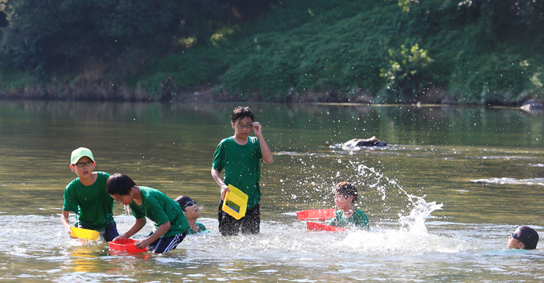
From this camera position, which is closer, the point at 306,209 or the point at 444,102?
the point at 306,209

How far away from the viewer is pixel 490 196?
2108 cm

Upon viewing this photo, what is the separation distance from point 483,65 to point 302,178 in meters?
53.9

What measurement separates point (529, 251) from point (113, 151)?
18.3 m

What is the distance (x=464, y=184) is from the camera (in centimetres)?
2353

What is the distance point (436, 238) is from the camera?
51.8ft

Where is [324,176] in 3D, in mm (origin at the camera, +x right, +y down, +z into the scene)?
(943, 620, 25391)

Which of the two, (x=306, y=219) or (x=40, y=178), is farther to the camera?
(x=40, y=178)

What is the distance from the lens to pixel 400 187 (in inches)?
891

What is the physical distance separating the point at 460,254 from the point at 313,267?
1.90 metres

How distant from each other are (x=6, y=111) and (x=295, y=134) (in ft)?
86.8

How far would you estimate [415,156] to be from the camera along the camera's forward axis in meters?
31.0

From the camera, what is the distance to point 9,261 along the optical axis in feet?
44.1

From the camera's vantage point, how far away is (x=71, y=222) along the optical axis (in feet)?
63.1

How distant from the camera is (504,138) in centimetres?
3941

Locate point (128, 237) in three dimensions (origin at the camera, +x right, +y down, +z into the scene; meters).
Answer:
(-1.38, 0.92, 13.59)

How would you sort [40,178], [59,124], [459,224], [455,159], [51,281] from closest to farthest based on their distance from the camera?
[51,281] < [459,224] < [40,178] < [455,159] < [59,124]

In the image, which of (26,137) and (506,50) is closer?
(26,137)

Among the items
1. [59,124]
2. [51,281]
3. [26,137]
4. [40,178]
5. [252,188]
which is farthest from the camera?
[59,124]

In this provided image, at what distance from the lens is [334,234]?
52.3 feet

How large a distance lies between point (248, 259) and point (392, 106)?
61.1 metres

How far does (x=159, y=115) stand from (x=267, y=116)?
4.78 metres

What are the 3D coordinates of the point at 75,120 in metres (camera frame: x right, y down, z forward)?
(-7.26, -0.76, 52.28)
